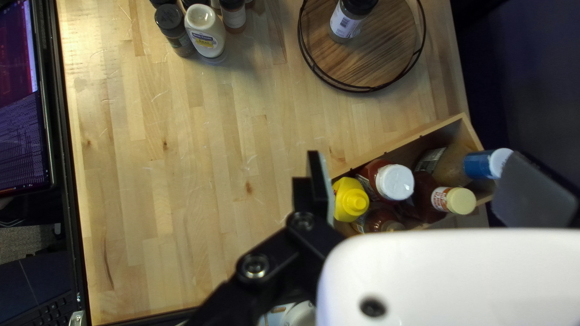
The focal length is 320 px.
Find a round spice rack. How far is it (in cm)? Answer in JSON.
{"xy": [359, 66], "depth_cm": 60.1}
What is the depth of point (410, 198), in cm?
50.8
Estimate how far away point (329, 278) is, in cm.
8.4
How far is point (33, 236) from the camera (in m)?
1.447
